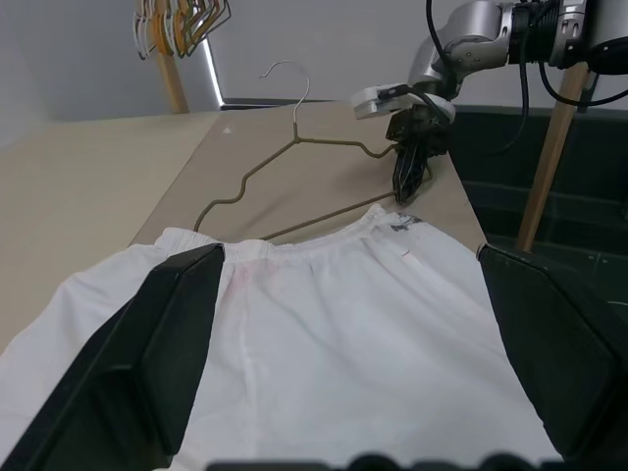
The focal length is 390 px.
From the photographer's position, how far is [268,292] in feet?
1.053

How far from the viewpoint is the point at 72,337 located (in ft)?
0.998

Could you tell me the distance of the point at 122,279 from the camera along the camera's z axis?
0.343 metres

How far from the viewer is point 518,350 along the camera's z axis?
85 millimetres

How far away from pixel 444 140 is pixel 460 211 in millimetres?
84

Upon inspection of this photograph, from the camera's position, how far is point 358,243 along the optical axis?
1.195 ft

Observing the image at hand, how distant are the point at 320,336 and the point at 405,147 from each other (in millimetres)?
251

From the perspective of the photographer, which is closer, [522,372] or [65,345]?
[522,372]

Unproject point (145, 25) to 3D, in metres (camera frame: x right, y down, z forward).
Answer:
(-0.261, -0.334, 0.602)

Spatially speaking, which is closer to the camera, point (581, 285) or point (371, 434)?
point (581, 285)

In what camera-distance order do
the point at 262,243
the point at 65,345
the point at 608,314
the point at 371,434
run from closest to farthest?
the point at 608,314, the point at 371,434, the point at 65,345, the point at 262,243

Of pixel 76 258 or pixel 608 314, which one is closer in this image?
pixel 608 314

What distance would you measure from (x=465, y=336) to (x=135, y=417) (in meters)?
0.261

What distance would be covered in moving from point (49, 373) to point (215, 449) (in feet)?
0.481

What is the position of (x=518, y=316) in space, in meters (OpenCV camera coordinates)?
(0.046, 0.018, 0.085)

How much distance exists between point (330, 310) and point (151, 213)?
0.281 meters

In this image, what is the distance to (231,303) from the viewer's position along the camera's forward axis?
0.316 metres

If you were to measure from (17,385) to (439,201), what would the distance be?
41.9cm

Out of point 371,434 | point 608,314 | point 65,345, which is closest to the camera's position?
point 608,314

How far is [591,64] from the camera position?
13.62 inches

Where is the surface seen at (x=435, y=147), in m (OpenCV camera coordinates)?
(0.141, -0.101, 0.438)

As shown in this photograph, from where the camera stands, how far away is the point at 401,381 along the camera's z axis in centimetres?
25.8

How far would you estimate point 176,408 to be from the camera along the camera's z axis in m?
0.071
